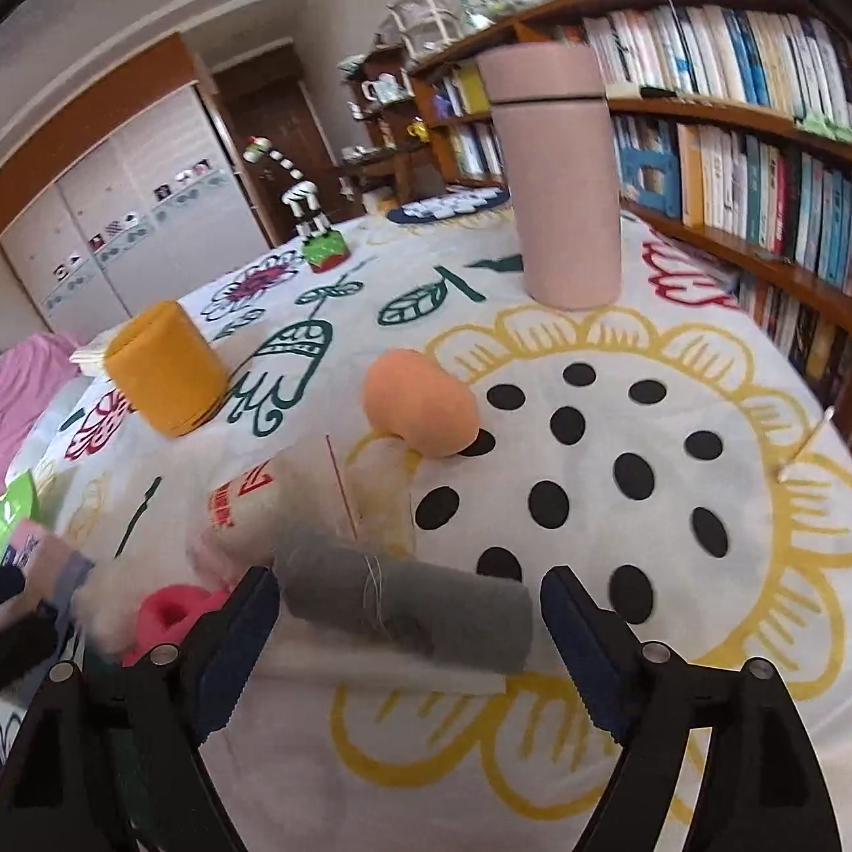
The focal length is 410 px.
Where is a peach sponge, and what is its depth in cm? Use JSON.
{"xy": [419, 412], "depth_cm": 16.0}
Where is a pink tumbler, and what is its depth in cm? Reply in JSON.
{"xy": [561, 156], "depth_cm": 14.6}
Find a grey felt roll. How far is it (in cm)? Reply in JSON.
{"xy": [409, 606], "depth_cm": 11.6}
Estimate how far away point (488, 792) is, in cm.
8.8
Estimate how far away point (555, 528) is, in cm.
13.8
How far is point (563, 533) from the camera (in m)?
0.135
